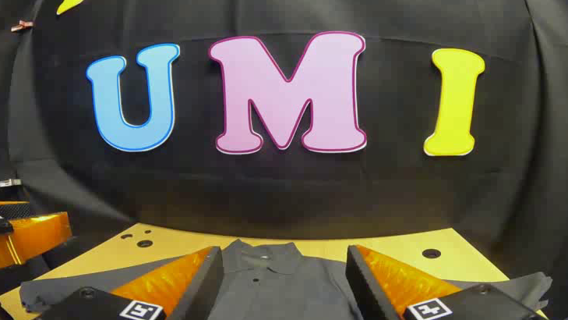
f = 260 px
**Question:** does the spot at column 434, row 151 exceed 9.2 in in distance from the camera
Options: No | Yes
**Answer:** Yes

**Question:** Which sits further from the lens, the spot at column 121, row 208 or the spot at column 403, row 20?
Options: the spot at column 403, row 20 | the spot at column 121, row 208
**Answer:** the spot at column 121, row 208

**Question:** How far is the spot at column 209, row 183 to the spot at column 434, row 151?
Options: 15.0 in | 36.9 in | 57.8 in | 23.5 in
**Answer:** 23.5 in

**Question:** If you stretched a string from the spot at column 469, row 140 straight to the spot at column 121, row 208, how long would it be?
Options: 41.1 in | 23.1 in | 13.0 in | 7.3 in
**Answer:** 41.1 in

